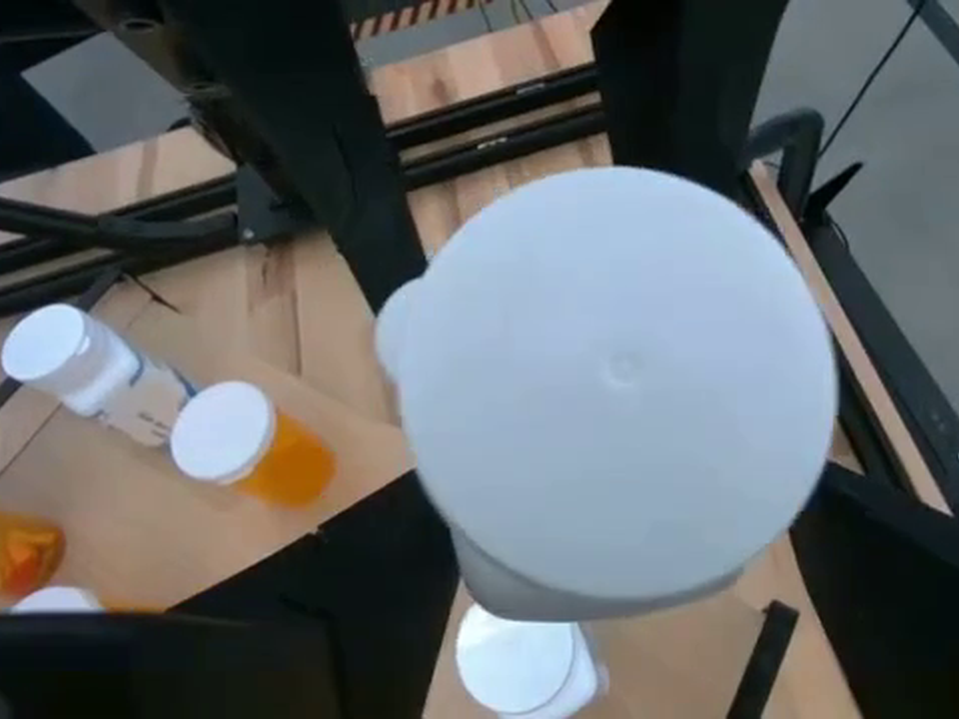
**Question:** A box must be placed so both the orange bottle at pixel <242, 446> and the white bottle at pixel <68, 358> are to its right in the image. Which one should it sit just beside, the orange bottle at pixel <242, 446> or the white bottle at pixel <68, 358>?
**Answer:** the white bottle

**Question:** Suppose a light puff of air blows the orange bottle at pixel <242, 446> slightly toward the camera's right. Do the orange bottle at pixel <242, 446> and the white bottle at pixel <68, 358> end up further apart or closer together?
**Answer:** further apart

